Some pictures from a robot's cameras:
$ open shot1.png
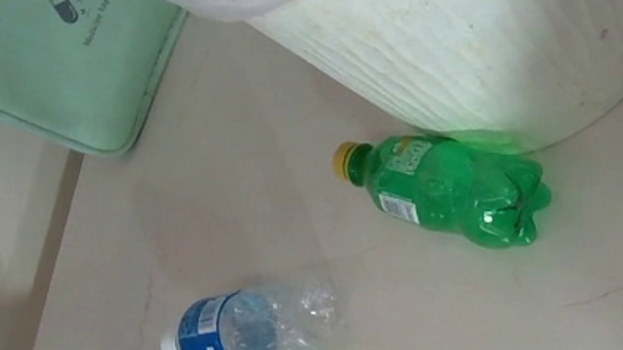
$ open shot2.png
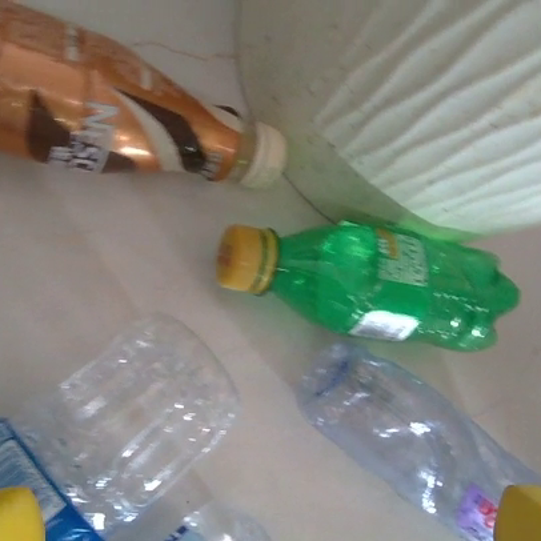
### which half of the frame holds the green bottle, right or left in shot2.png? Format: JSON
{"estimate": "right"}

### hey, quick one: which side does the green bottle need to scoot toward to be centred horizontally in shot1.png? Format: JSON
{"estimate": "left"}

